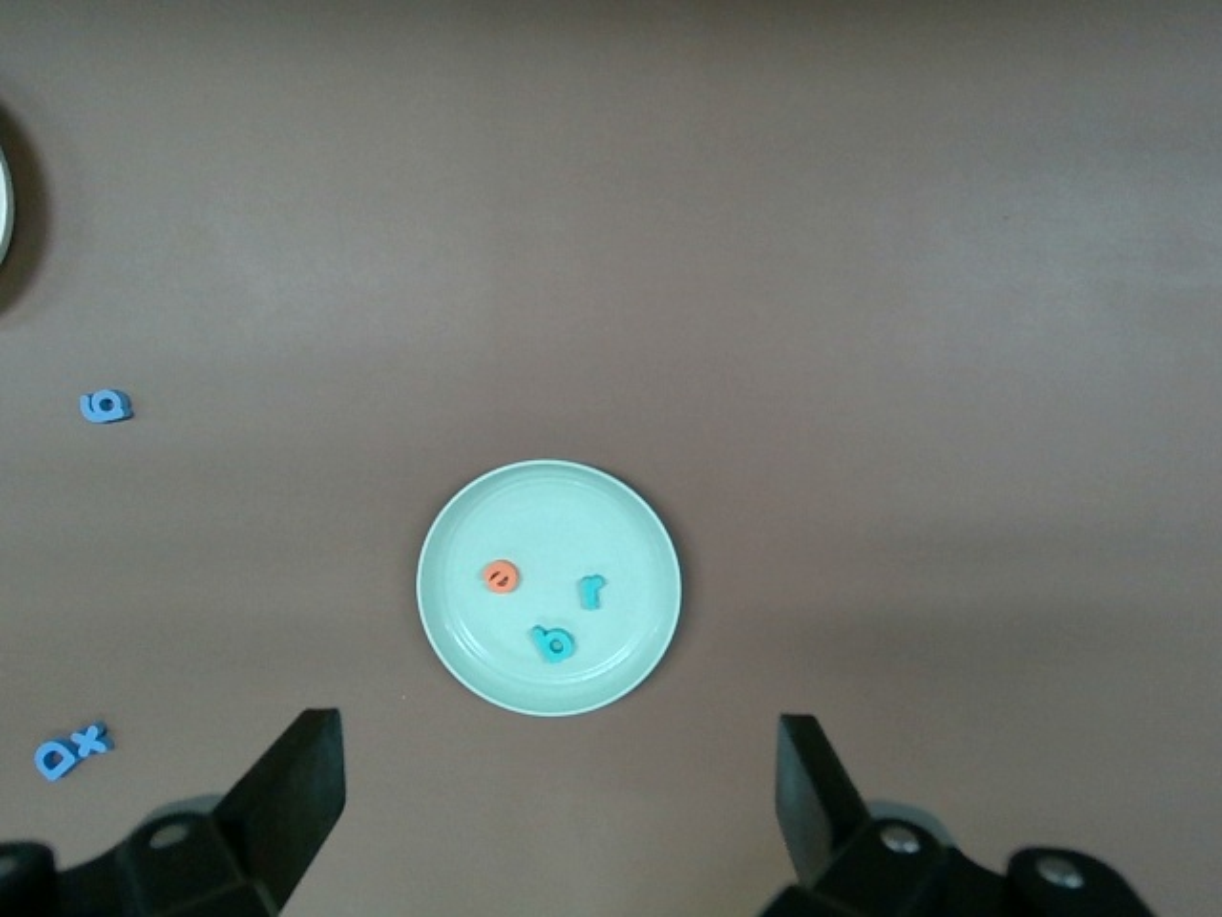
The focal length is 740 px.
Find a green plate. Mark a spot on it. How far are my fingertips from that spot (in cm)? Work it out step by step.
Where the fingertips would meet: at (567, 730), depth ≈ 16.4 cm
Green plate: at (541, 654), depth ≈ 57.5 cm
Ahead = object depth - fingertip depth = 57.5 - 16.4 = 41.1 cm
Right of the fingertips ≈ -4.7 cm
Down from the fingertips ≈ 9.0 cm
Straight-line distance = sqrt(ahead^2 + right^2 + down^2) = sqrt(41.1^2 + (-4.7)^2 + 9.0^2) = 42.3 cm
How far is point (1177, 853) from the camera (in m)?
0.58
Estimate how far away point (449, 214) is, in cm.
54.5
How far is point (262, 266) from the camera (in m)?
0.56
